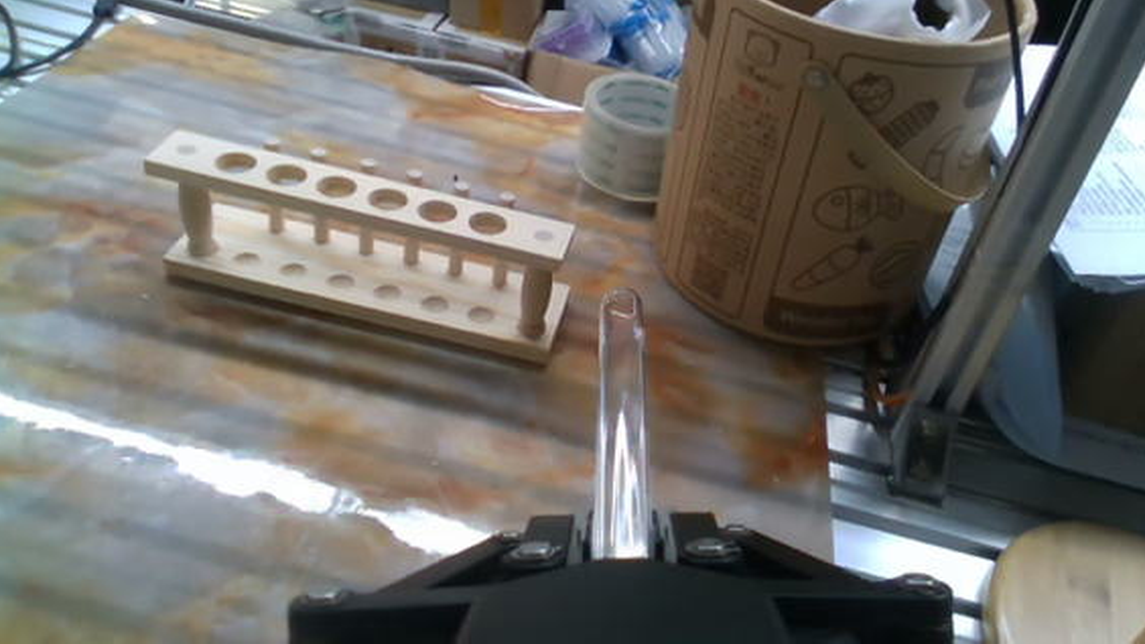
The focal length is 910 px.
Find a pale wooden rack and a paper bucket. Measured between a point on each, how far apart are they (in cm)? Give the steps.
Pale wooden rack: at (415, 289), depth ≈ 56.9 cm
Paper bucket: at (829, 163), depth ≈ 51.9 cm
Offset in the image plane ≈ 25.7 cm
Depth offset = 56.9 − 51.9 = 5.0 cm
Straight-line distance = √(offset in the image plane² + depth offset²) = √(25.7² + 5.0²) = 26.2 cm
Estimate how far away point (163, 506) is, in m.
0.436
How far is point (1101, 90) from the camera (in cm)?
40.8
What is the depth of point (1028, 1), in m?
0.532
